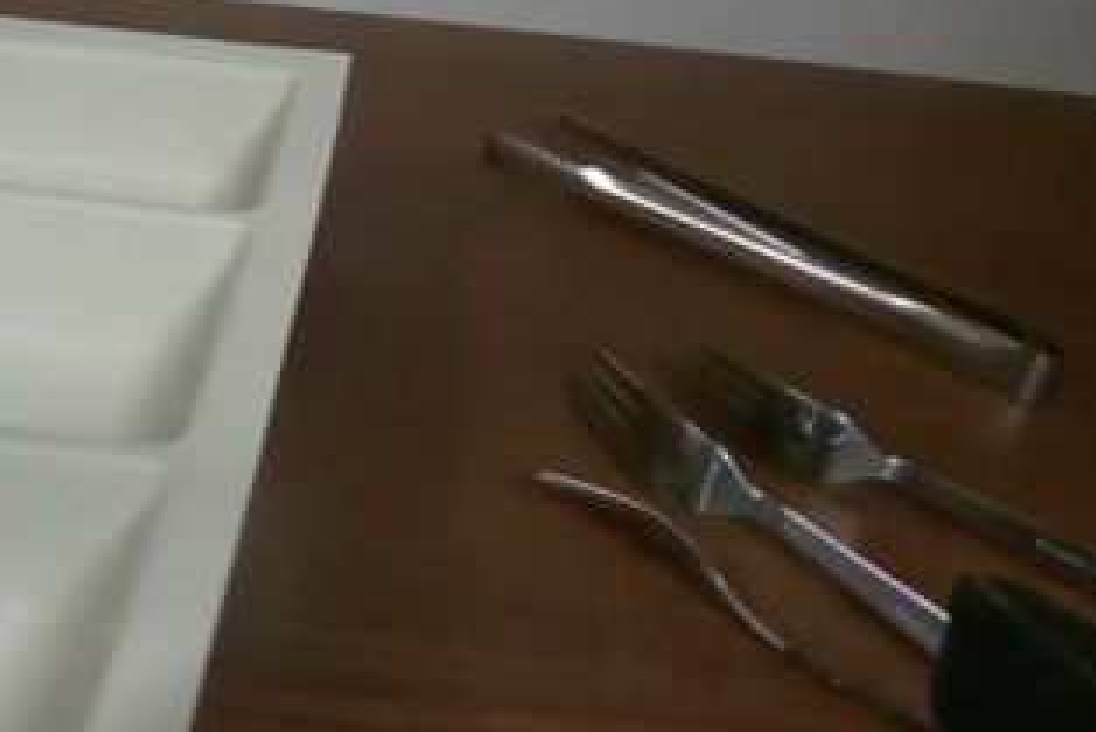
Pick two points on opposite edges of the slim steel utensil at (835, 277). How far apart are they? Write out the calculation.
Real size ≈ 19.2 cm
Edges: (576, 159), (1057, 379)
Apparent size = √((1057 - 576)² + (379 - 159)²) = 529 px
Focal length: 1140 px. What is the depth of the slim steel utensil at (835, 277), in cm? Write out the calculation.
Depth = focal length · real size / apparent size = 1140 · 19.2 / 529 = 41.4 cm
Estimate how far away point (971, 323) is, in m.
0.395
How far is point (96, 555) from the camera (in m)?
0.261
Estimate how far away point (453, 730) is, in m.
0.261
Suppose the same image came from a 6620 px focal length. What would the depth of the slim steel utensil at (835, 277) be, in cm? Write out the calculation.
Depth = focal length · real size / apparent size = 6620 · 19.2 / 529 = 240.3 cm
